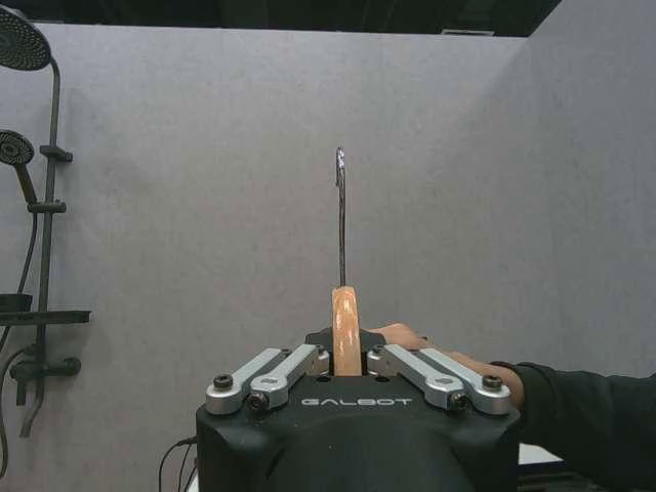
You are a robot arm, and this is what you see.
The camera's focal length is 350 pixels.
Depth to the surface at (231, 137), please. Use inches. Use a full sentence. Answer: The surface at (231, 137) sits 47.7 inches from the camera.
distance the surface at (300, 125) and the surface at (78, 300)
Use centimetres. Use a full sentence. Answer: Going straight from the surface at (300, 125) to the surface at (78, 300) covers 92.1 centimetres.
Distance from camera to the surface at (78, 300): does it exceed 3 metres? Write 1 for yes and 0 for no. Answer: 0
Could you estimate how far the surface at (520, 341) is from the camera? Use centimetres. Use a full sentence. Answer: Looking through the camera, the surface at (520, 341) is about 119.8 centimetres away.
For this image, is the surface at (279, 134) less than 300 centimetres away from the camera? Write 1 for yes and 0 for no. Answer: 1
